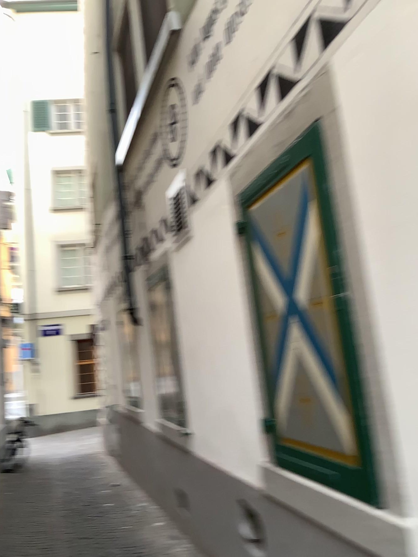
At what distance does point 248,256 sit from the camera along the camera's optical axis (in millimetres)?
2866

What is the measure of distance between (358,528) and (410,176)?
1.35 meters

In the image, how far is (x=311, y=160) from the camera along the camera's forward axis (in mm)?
2120

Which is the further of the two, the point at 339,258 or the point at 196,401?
the point at 196,401

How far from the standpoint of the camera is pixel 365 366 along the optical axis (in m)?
1.86

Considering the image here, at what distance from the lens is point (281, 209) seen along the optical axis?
244 cm

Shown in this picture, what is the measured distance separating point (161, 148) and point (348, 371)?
127 inches

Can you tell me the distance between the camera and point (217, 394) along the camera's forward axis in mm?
3613

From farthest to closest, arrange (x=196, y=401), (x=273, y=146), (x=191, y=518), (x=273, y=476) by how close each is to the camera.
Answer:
(x=191, y=518) → (x=196, y=401) → (x=273, y=476) → (x=273, y=146)

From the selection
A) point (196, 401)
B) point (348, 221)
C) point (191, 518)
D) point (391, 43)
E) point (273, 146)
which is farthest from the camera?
point (191, 518)

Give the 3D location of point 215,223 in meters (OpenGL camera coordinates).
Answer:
(0.04, 0.37, -3.33)

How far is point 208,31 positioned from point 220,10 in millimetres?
228

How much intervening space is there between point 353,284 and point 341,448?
69 cm

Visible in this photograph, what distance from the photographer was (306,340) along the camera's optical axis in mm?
2279

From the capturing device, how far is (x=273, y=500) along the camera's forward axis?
2.71 metres

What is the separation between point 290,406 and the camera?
2.48 m

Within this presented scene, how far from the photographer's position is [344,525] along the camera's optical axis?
2.04 metres

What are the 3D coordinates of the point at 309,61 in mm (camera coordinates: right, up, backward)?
(413, 892, -2059)

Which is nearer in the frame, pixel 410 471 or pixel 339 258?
pixel 410 471

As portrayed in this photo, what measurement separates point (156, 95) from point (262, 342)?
2.83 metres

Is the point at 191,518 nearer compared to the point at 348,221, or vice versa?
the point at 348,221

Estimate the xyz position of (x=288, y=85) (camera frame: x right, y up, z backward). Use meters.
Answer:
(0.36, 0.88, -2.29)

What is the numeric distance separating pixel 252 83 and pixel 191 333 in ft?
7.09
